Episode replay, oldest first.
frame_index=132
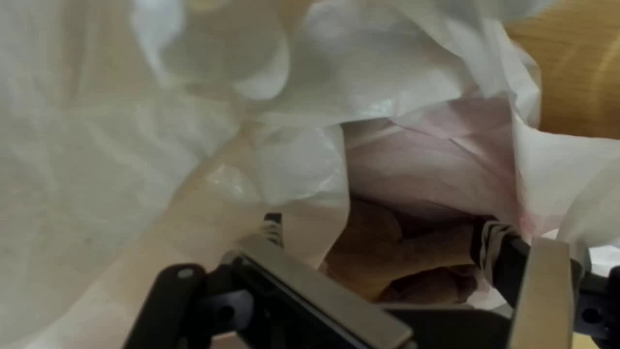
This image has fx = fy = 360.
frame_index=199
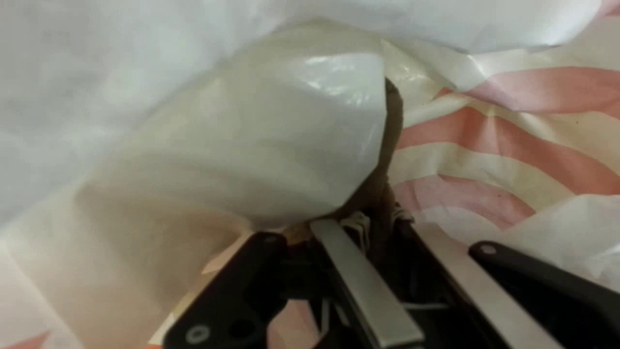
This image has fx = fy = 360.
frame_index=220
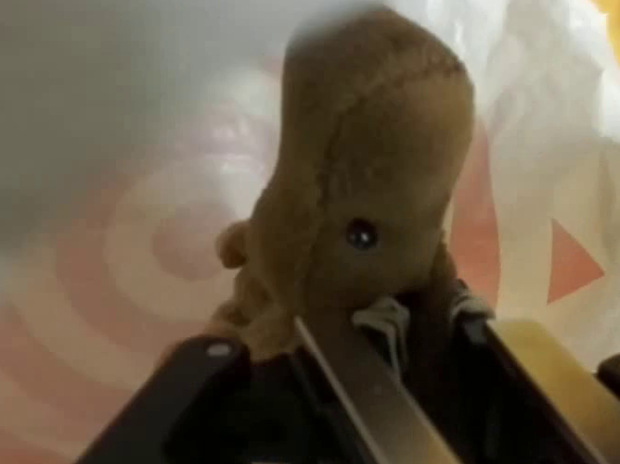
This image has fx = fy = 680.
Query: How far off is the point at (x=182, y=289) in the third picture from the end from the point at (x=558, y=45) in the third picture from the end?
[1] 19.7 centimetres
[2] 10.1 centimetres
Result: [1]
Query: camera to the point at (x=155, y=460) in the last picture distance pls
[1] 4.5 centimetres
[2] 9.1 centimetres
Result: [2]
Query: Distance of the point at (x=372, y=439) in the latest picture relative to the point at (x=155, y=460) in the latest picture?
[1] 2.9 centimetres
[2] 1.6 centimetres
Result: [1]
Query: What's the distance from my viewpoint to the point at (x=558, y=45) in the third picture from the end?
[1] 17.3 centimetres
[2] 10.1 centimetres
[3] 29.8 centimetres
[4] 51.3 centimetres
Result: [1]
